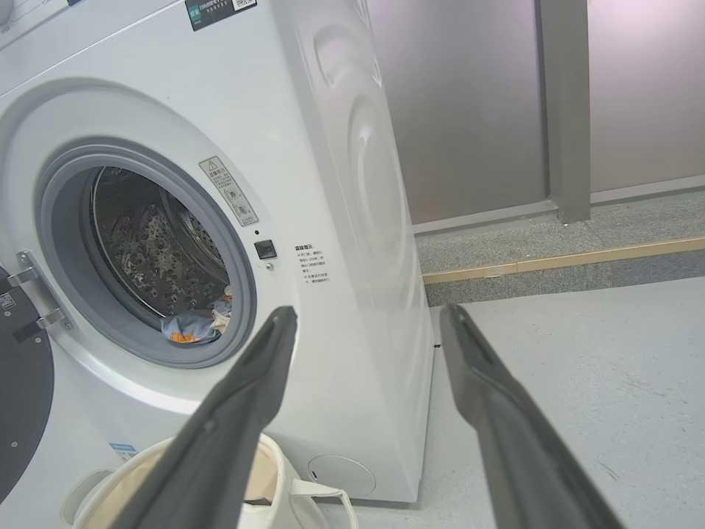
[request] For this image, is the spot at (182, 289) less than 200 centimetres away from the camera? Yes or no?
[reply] Yes.
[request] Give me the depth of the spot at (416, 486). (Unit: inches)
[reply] Approx. 23 inches.
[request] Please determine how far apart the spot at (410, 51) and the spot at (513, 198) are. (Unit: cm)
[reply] Approx. 60 centimetres.
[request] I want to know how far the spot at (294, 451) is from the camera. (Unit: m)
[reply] Approx. 0.57 metres.
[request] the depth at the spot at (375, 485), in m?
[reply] Approx. 0.56 metres.
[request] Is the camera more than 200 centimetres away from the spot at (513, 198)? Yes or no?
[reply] No.
